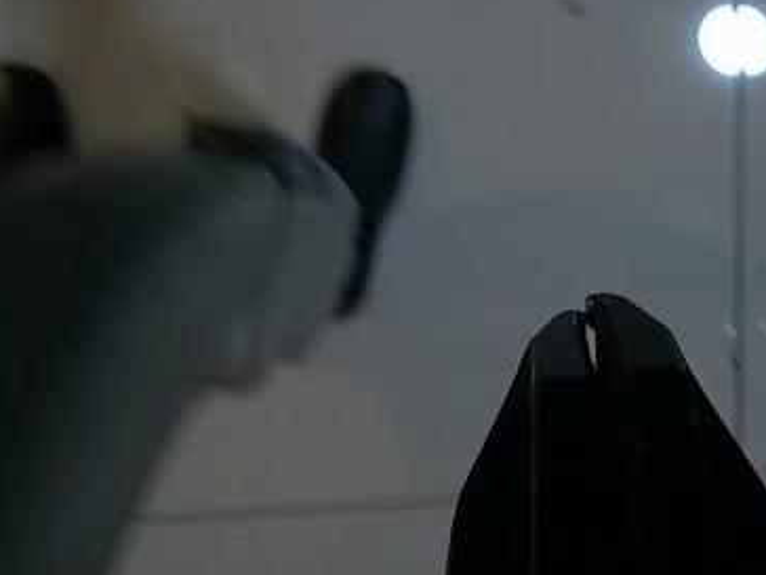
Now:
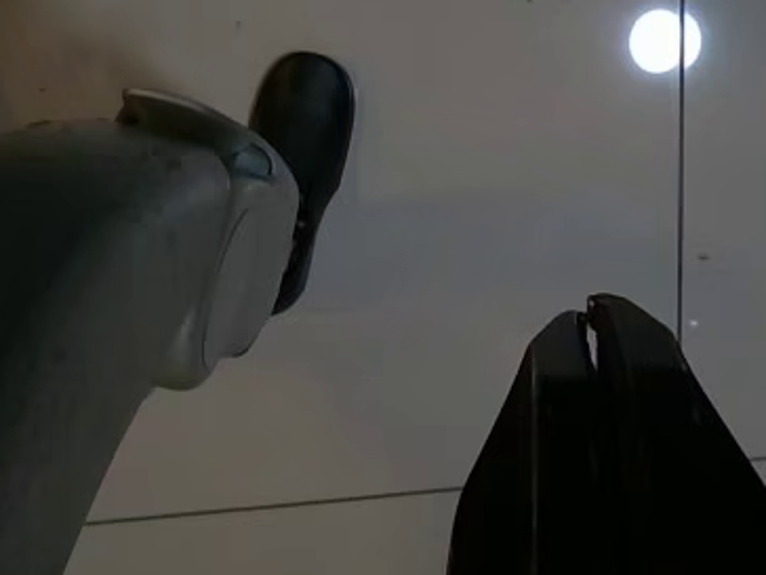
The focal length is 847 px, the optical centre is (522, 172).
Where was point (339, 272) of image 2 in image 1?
[403, 281]
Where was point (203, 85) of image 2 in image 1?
[272, 100]
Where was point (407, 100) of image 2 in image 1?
[467, 112]
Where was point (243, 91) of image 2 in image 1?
[307, 106]
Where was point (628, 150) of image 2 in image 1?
[687, 160]
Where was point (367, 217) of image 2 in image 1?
[429, 227]
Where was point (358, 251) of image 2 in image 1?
[421, 260]
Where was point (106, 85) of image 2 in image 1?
[182, 101]
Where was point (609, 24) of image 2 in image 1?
[668, 34]
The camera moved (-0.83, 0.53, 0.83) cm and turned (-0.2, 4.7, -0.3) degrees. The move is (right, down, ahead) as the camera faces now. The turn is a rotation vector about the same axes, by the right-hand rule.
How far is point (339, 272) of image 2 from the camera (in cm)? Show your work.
In image 1: (403, 281)
Lens distortion: small
With the camera's turn undone = (403, 281) rotated by (0.2, -4.7, 0.3) degrees = (331, 279)
Parallax in x = 331 − 339 = -8 px, too small to triangulate
Depth by eye ≈ 65.4 cm
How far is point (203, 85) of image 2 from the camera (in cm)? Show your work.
In image 1: (272, 100)
Lens distortion: small
With the camera's turn undone = (272, 100) rotated by (0.2, -4.7, 0.3) degrees = (195, 93)
Parallax in x = 195 − 203 = -8 px, too small to triangulate
Depth by eye ≈ 62.1 cm
